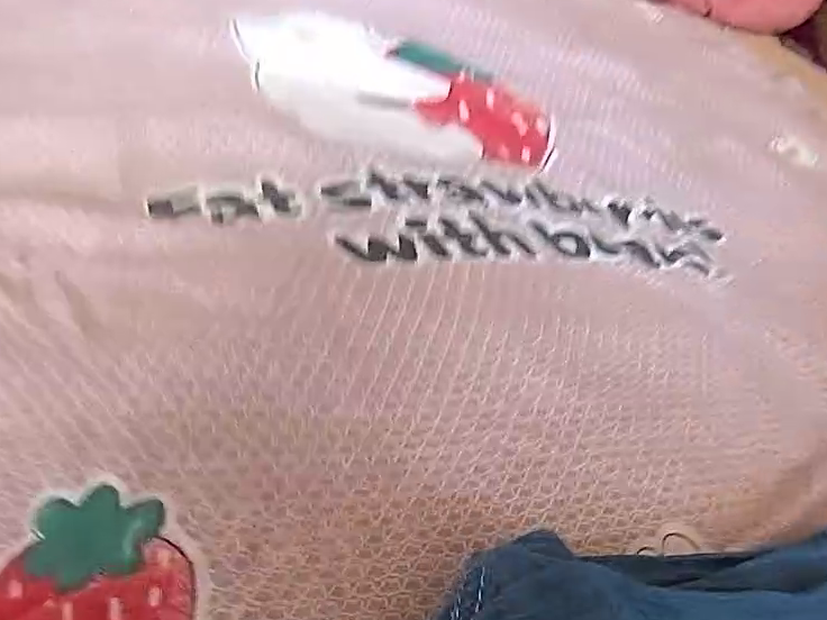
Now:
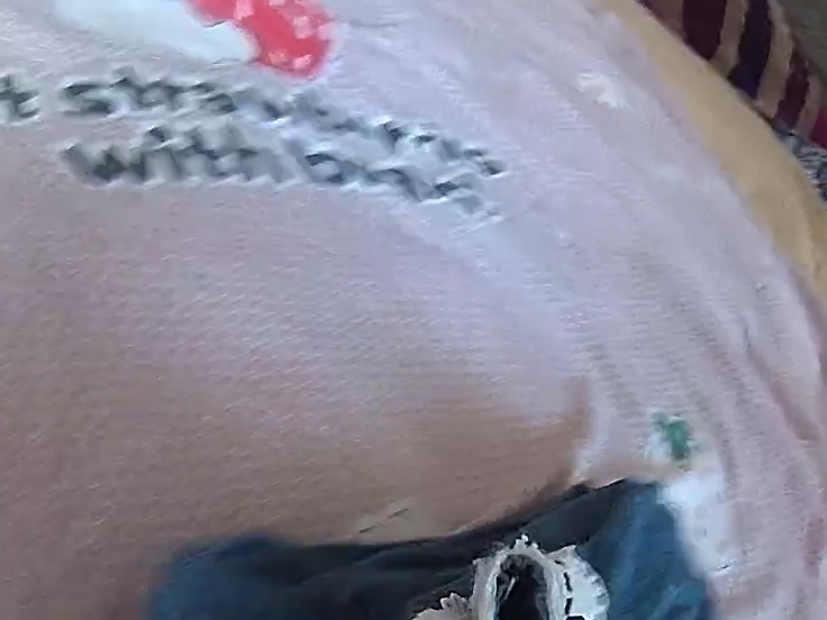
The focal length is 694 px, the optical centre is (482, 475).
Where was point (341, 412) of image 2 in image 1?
[611, 450]
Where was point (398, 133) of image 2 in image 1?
[625, 209]
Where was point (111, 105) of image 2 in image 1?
[367, 200]
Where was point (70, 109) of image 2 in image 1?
[330, 206]
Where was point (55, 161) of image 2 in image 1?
[326, 248]
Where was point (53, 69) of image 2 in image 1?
[306, 173]
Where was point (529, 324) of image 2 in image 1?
[770, 369]
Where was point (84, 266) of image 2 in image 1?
[368, 333]
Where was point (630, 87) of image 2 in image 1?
[823, 144]
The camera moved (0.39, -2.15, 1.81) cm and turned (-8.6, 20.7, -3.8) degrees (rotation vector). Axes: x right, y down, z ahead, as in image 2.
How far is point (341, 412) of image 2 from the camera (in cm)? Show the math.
Match in image 1: (611, 450)
Lens distortion: small
Without the rotation = (611, 450) rotated by (8.6, -20.7, 3.8) degrees = (362, 344)
Parallax in y = 344 − 412 = -68 px
Pixels from centre = 344 − 475 = -131 px
Depth = (focal length × move down − pixels from centre × move ahead) ÷ parallax = (694 × (-2.15) − (-131) × 1.81) ÷ (-68) = (-1492.1 − (-237.11)) ÷ (-68) = -1254.99 ÷ (-68) = 18.5 cm
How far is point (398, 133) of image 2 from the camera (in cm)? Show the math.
Match in image 1: (625, 209)
Lens distortion: too large to triangulate
Estimated depth ≈ 25.6 cm
